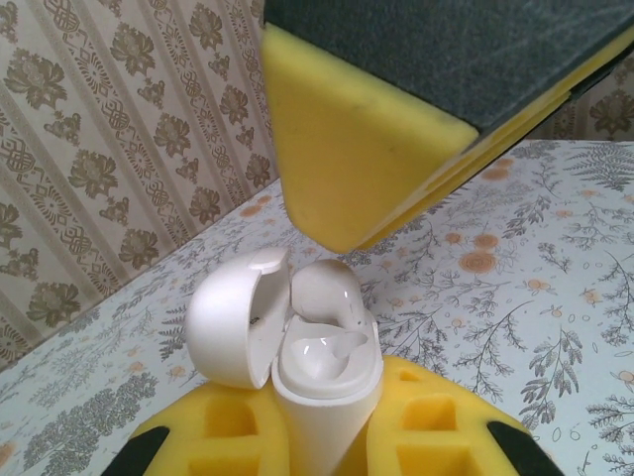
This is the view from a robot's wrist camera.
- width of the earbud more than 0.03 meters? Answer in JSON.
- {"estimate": false}
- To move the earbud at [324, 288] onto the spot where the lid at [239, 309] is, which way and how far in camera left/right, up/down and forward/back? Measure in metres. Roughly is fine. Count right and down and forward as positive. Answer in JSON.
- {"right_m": -0.01, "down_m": 0.00, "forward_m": -0.02}
